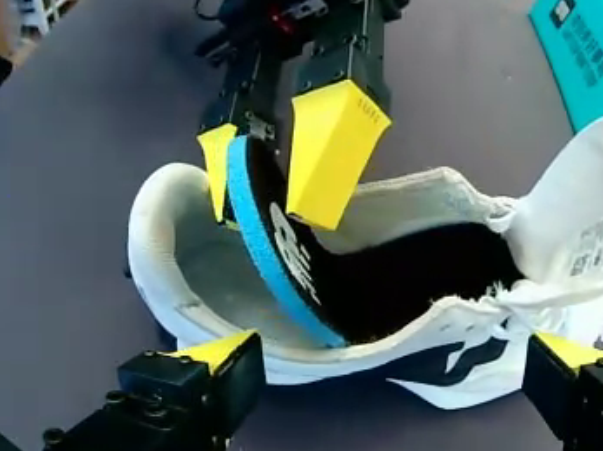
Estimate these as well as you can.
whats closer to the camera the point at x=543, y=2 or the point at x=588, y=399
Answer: the point at x=588, y=399
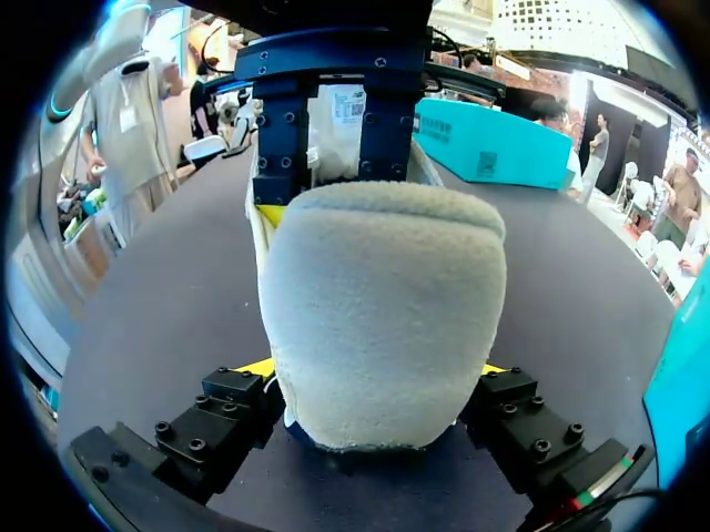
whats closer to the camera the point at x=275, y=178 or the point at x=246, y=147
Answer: the point at x=275, y=178
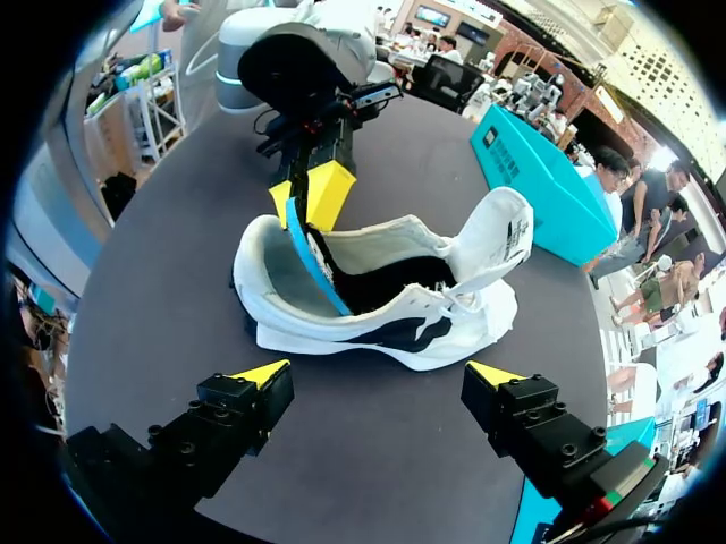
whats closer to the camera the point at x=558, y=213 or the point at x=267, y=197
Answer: the point at x=267, y=197
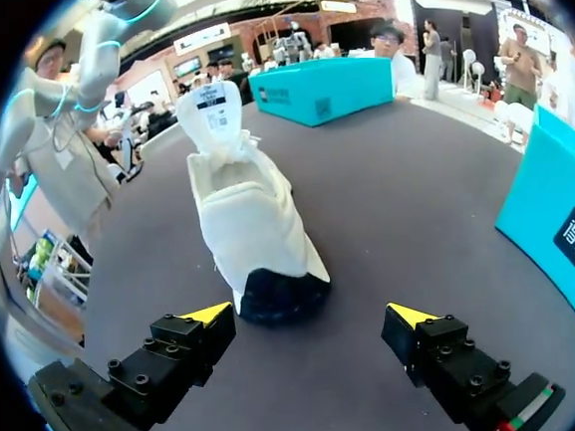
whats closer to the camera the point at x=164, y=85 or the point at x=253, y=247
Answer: the point at x=253, y=247
